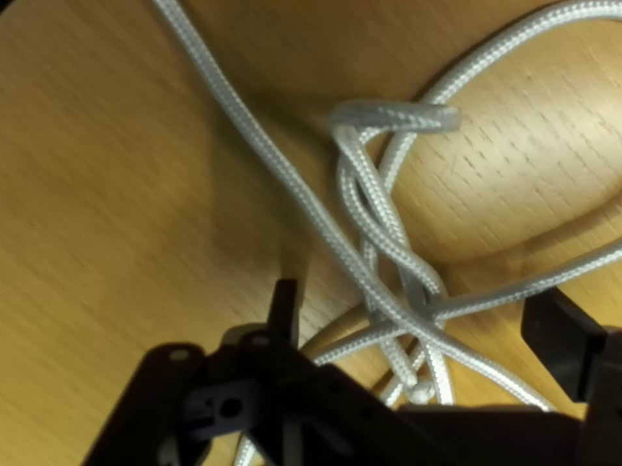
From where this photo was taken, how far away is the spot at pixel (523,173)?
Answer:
Around 165 mm
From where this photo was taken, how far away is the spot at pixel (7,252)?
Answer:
Around 179 mm
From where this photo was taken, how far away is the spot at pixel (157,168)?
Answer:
Around 168 mm
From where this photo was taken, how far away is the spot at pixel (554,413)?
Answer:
Around 94 mm
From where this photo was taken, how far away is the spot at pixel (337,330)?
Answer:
Around 185 mm
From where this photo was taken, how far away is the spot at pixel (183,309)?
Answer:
Around 184 mm
